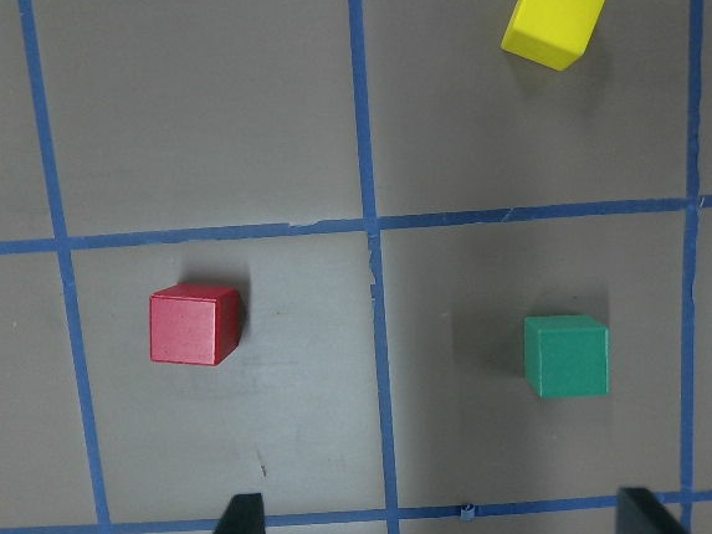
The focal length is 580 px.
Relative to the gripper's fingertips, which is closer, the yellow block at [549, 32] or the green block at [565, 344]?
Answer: green block
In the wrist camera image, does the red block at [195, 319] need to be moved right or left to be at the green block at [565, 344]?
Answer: right
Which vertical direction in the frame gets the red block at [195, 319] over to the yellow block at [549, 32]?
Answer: up
